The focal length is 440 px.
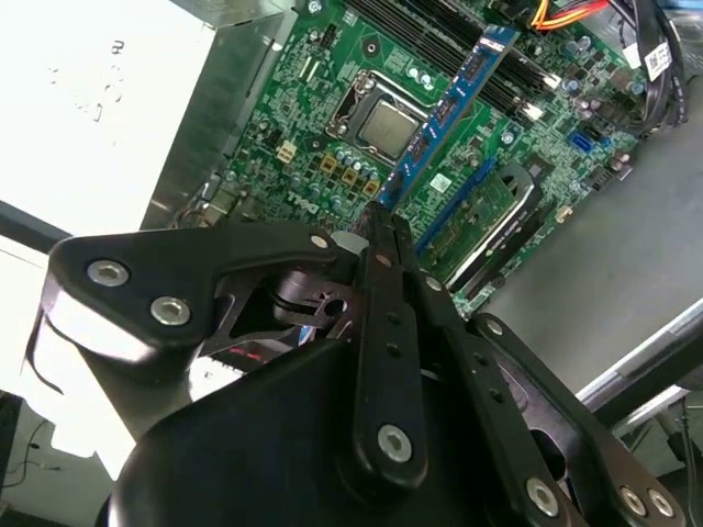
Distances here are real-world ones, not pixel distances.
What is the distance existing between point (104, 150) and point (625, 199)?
0.312 metres

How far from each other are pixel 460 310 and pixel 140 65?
313mm

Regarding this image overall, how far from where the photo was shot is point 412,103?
297mm

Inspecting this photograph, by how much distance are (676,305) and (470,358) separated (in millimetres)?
175

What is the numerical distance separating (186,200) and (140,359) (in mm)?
241

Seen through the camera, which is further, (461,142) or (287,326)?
(461,142)

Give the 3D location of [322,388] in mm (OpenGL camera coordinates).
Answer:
(-5, -23, -79)

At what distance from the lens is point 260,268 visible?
0.100 metres

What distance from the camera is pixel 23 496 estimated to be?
1.926 m

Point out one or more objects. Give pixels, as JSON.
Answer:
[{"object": "ram", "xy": [453, 102]}]

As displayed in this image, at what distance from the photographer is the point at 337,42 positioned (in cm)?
28.2

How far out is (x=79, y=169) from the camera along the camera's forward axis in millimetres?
182

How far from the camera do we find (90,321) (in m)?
0.069

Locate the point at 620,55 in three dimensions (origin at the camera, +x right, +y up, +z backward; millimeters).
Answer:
(174, 132, -277)

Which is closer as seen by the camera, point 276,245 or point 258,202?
point 276,245

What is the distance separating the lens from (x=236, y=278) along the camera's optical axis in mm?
95

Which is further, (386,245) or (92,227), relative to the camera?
(92,227)

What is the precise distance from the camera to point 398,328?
0.095 m
